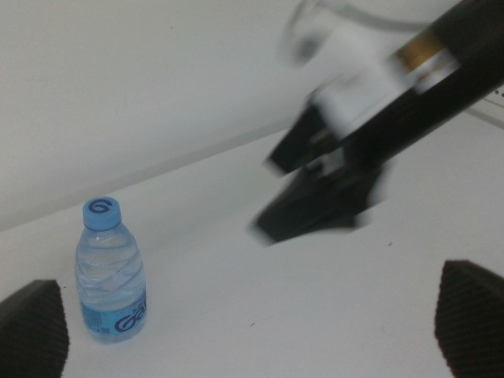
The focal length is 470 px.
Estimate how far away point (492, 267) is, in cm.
59.7
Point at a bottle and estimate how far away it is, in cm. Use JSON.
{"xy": [108, 267], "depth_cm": 43.4}
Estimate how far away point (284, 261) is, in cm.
58.7
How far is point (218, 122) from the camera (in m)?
0.82
